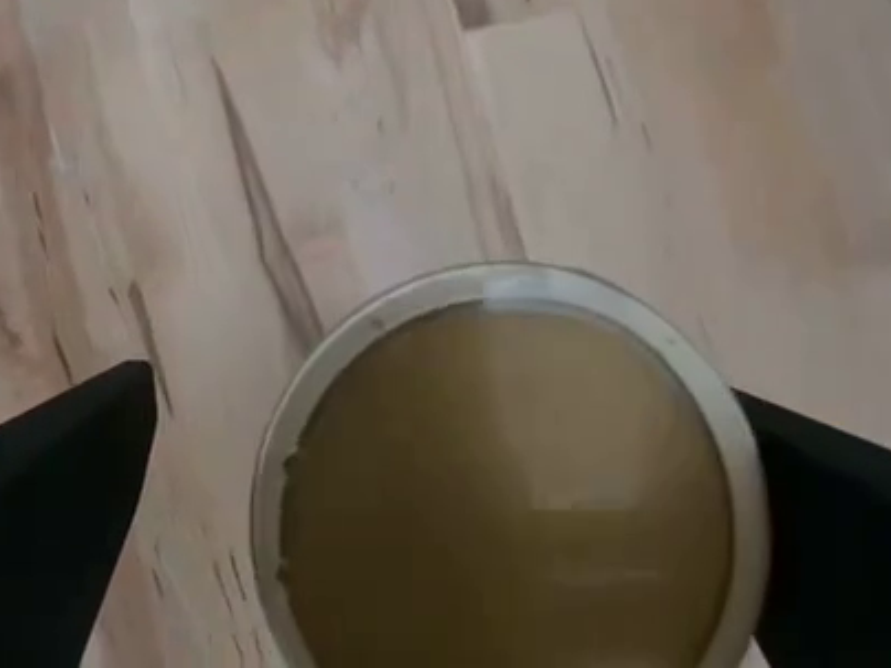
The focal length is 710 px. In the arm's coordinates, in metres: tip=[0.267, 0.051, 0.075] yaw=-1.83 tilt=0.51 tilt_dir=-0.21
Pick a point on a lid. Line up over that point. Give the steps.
Lid: at (508, 470)
Spot straight below the gripper: (412, 398)
Offset right in the image: about 0.009 m
Offset up in the image: about -0.008 m
Image right, in the arm's axes = (cos(yaw), sin(yaw)) = (cos(-1.83), sin(-1.83)) = (-0.256, -0.967)
Image up, in the arm's axes = (-sin(yaw), cos(yaw)) = (0.967, -0.256)
Move = offset right * image right + offset up * image up = 0.009 * (-0.256, -0.967) + (-0.008) * (0.967, -0.256) = (-0.010, -0.007) m
New position = tip + move = (0.267, 0.051) + (-0.010, -0.007) = (0.257, 0.044) m
Length of the move = sqrt((-0.010)^2 + (-0.007)^2) = 0.012 m
Lined up to begin with (within 0.02 m)? 0.012 < 0.02, so yes
